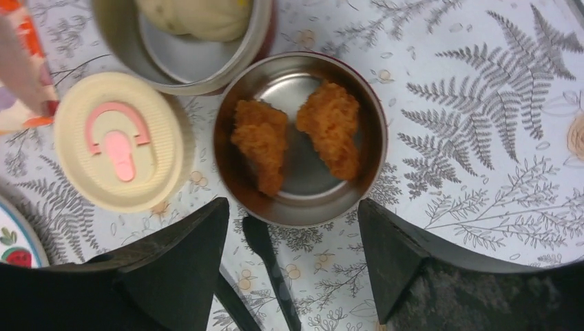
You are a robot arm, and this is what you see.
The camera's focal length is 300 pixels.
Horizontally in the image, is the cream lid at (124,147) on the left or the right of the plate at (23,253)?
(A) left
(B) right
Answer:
(B)
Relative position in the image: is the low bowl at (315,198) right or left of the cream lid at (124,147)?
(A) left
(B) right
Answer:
(B)
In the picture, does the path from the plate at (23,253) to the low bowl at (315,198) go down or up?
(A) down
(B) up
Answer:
(B)
